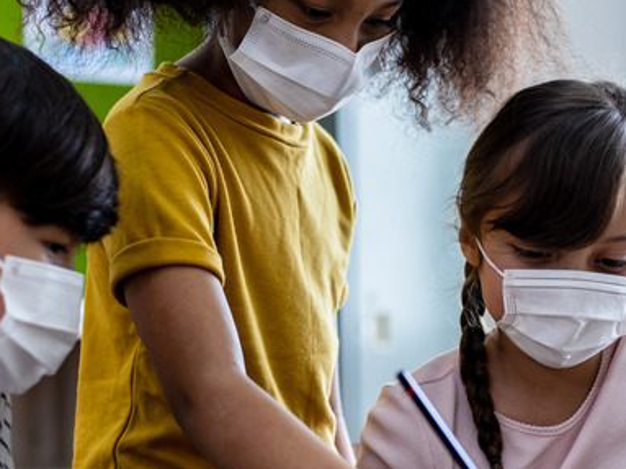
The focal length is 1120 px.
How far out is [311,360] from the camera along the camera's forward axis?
115 cm

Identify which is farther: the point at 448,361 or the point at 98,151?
the point at 448,361

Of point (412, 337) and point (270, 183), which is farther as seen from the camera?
point (412, 337)

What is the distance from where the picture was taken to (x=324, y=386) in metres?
1.17

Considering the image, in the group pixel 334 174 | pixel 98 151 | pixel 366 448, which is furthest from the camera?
pixel 334 174

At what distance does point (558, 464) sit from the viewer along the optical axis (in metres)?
1.13

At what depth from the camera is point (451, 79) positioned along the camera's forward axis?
1.34 meters

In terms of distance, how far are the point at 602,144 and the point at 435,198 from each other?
1.92 m

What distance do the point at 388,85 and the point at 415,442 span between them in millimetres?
471

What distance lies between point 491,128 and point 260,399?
1.69 feet

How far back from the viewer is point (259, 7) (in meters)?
1.09

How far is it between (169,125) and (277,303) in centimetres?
21

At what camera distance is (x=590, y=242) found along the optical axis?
3.76 feet

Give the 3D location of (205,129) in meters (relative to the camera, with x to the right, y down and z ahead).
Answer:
(-0.10, -0.10, 1.08)

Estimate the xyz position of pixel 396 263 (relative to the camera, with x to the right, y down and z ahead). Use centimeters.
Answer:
(23, 8, 313)

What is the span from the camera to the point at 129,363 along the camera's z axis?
1.06m

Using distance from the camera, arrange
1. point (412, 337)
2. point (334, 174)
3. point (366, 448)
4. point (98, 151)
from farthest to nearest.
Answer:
point (412, 337)
point (334, 174)
point (366, 448)
point (98, 151)

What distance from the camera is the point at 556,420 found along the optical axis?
116 cm

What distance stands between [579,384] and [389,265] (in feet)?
6.34

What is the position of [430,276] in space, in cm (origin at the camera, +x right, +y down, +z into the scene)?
(33, 12, 311)

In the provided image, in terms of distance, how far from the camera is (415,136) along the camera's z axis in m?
2.65

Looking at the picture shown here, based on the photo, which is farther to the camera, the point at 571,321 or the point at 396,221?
the point at 396,221

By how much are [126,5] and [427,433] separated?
1.70 feet
